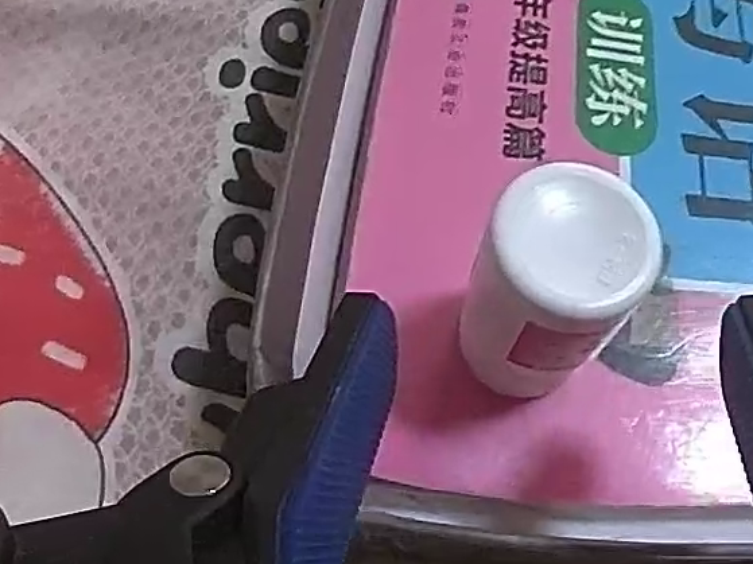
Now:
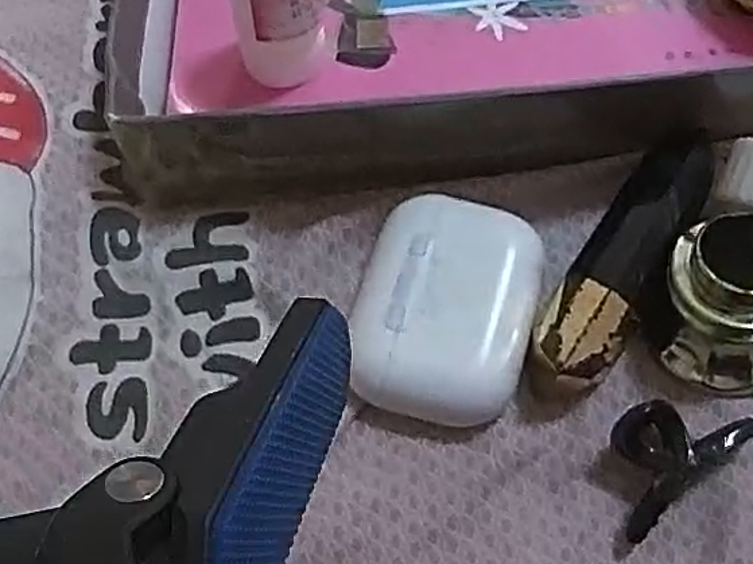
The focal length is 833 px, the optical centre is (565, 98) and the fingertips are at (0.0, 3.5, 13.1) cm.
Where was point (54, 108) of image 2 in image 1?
[144, 331]
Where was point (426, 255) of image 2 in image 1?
out of view
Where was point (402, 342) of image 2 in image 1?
out of view
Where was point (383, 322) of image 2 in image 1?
out of view
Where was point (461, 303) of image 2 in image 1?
out of view
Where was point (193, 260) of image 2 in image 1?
out of view
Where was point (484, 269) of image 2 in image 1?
out of view
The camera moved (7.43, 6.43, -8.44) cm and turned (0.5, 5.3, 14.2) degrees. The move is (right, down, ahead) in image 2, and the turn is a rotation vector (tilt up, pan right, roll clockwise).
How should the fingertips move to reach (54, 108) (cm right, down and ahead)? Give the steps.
In image 1: (144, 331)
Lens distortion: too large to triangulate
Depth by eye: about 22.0 cm
Right of the camera: about -15.6 cm
Down from the camera: about 0.3 cm
Offset = (right, down, depth) - fingertips = (-15.6, 0.3, 22.0) - (0.0, 3.5, 13.1) = (-15.6, -3.2, 8.9) cm
Between the fingers? no
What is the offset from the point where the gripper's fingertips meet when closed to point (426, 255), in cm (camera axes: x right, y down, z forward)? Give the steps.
In image 1: out of view, so can't triangulate
Depth by eye: about 20.4 cm
Right of the camera = (x - centre x) * depth / focal length = (426 - 565) * 20.4 / 833 = -3.4 cm
Down from the camera = (y - centre y) * depth / focal length = (255 - 98) * 20.4 / 833 = 3.8 cm
Offset = (right, down, depth) - fingertips = (-3.4, 3.8, 20.4) - (0.0, 3.5, 13.1) = (-3.4, 0.3, 7.3) cm
Between the fingers? no
